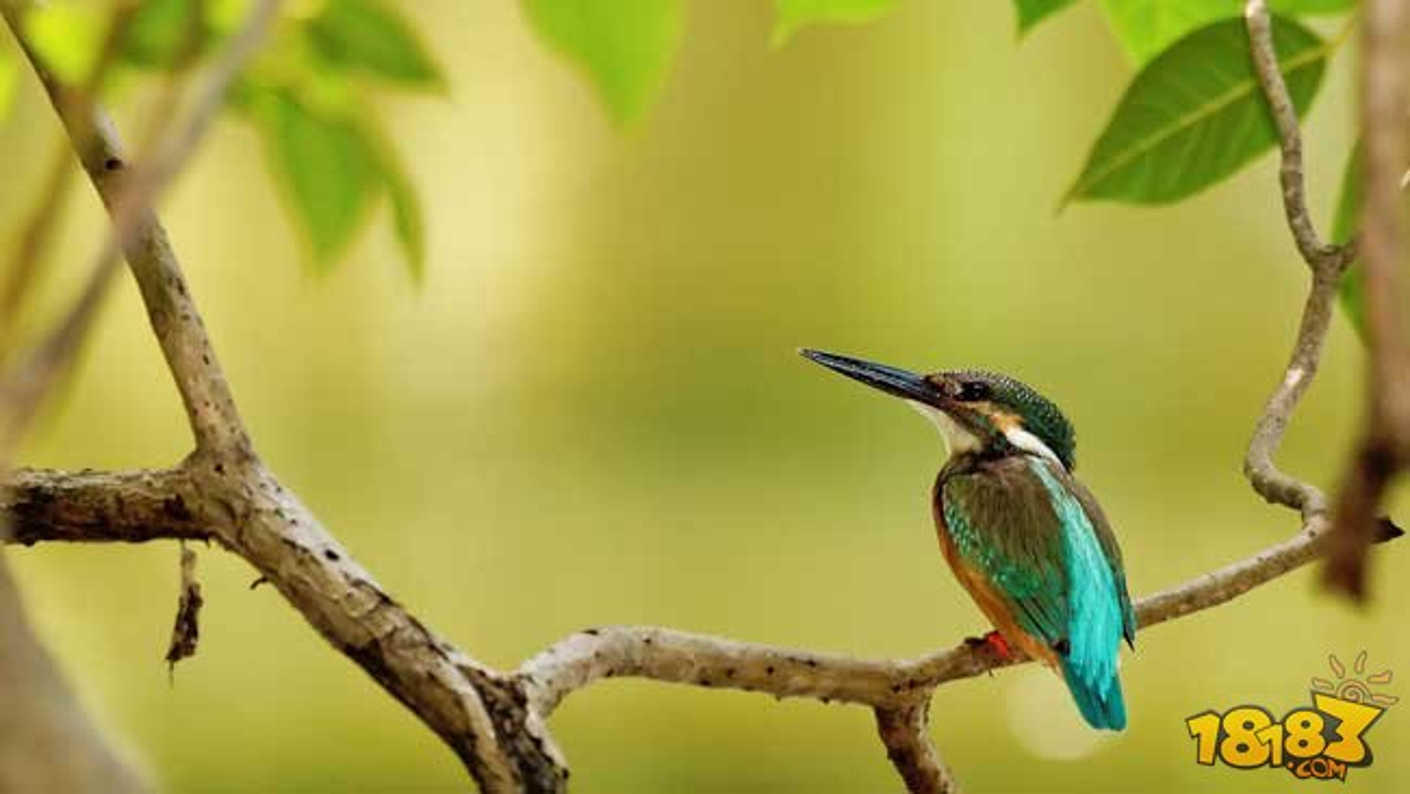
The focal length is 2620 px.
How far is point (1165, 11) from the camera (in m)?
0.69
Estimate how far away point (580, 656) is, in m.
0.69
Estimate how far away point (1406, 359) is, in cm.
38.6
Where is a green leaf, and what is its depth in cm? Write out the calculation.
Pixel: (1196, 116)
Edges: (1066, 200), (1315, 35)
Apparent span = sqrt((1315 - 1066)^2 + (200 - 35)^2) = 299 px
Real span ≈ 8.0 cm
Distance from the camera = focal length * real span / apparent span = 2620 * 8.0 / 299 = 70.1 cm
